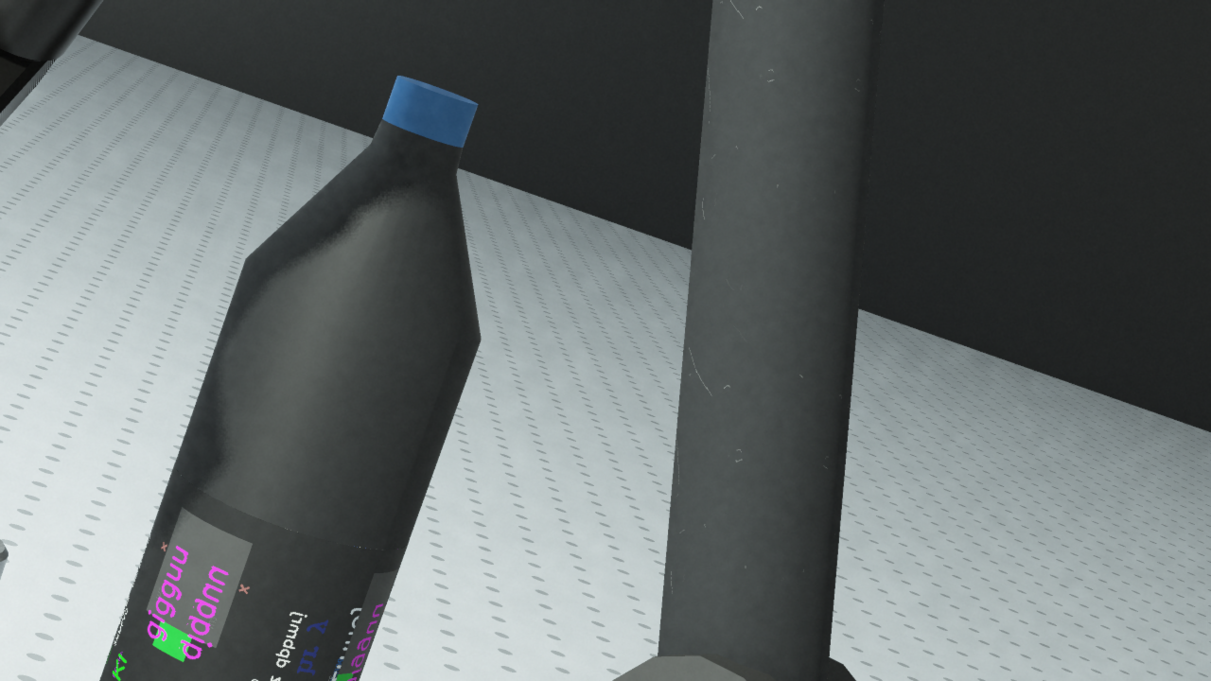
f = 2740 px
What's the range from the camera to the bottle near 316,423?
1. 0.49 metres 2. 0.26 metres 3. 0.14 metres 4. 0.93 metres
4
What's the range from the camera to pixel 361,492?
1. 1.56 metres 2. 0.94 metres 3. 2.59 metres 4. 4.30 metres
2
What's the range from the camera to pixel 154,645?
1. 1.63 metres 2. 0.95 metres
2
What's the range from the camera to pixel 647,617?
1. 3.54 metres 2. 1.72 metres 3. 7.26 metres
2
What's the range from the camera to pixel 158,495?
1. 1.58 metres 2. 2.40 metres 3. 0.69 metres 4. 1.04 metres
1
What's the range from the camera to pixel 131,658?
1. 0.96 metres 2. 1.85 metres 3. 3.57 metres 4. 0.50 metres
1
